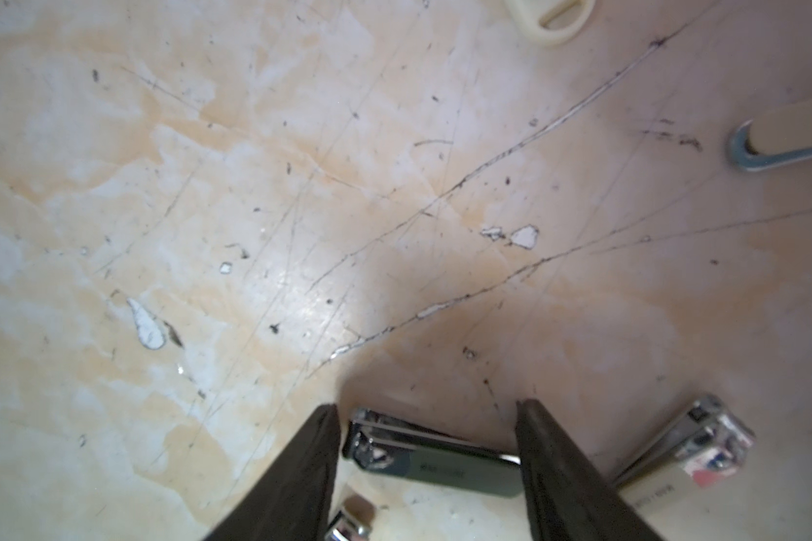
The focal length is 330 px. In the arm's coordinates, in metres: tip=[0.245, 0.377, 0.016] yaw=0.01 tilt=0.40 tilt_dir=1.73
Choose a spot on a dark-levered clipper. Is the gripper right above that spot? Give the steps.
Dark-levered clipper: at (434, 456)
Going straight down, the gripper lands at: (423, 431)
Offset right in the image ≈ 0.003 m
Offset up in the image ≈ -0.006 m
Image right, in the arm's axes = (cos(yaw), sin(yaw)) = (cos(0.01), sin(0.01)) = (1.000, 0.010)
Image up, in the arm's axes = (-sin(yaw), cos(yaw)) = (-0.010, 1.000)
Move = offset right * image right + offset up * image up = 0.003 * (1.000, 0.010) + (-0.006) * (-0.010, 1.000) = (0.003, -0.006) m
Goal = tip + move = (0.245, 0.377) + (0.003, -0.006) = (0.248, 0.371) m
Distance to move = sqrt(0.003^2 + (-0.006)^2) = 0.007 m
Lined up (within 0.02 m)? 0.007 < 0.02, so yes
